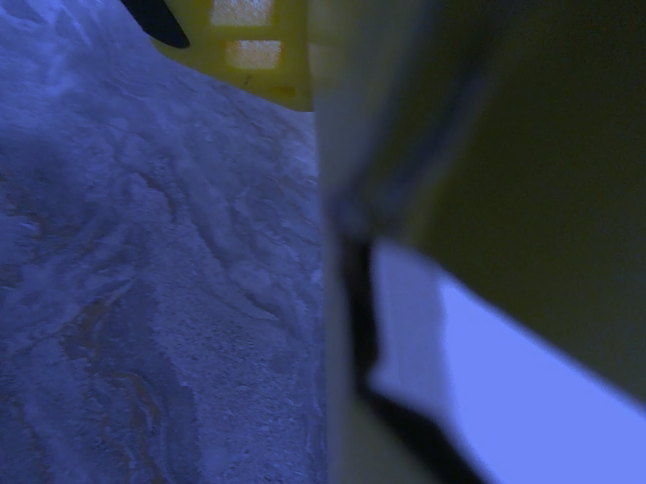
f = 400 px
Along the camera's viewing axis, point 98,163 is twenty-three centimetres out.
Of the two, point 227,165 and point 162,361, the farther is point 227,165.
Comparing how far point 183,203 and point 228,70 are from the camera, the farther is point 183,203.
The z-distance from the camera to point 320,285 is twenty-three centimetres.
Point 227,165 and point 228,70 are eighteen centimetres apart.
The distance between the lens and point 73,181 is twenty-three centimetres.
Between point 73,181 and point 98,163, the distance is two centimetres.
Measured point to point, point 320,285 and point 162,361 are nine centimetres apart.
